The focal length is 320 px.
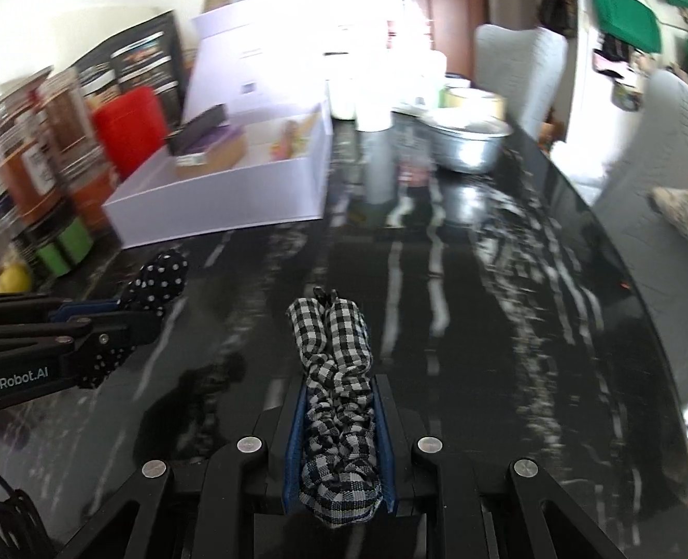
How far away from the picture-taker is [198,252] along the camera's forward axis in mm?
264

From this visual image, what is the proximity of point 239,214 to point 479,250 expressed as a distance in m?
0.204

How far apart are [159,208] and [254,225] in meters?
0.097

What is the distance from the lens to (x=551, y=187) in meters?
0.289

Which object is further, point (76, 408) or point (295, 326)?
point (76, 408)

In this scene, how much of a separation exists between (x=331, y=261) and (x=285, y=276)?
3.5 cm

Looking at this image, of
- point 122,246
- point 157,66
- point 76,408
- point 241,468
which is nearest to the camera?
point 241,468

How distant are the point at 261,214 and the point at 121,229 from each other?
0.162 m

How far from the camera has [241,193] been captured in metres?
0.256

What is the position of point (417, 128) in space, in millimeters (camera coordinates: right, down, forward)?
(109, -225, 429)

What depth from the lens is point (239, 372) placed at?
17.3 centimetres

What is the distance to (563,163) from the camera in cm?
145.1

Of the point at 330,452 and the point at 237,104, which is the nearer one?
the point at 330,452

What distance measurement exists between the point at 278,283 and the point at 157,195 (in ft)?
0.499

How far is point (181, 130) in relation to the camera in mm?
299

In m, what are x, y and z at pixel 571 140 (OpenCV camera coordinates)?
(1.362, -0.859, 1.433)

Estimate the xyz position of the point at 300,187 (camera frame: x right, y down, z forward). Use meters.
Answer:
(-0.035, -0.076, 0.254)

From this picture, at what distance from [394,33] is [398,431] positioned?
603 millimetres

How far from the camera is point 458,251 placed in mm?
227

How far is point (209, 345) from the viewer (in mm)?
189

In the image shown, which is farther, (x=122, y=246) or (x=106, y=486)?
(x=122, y=246)

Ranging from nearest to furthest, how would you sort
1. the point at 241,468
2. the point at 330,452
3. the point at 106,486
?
the point at 241,468 → the point at 330,452 → the point at 106,486

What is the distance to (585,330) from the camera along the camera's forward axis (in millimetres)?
163
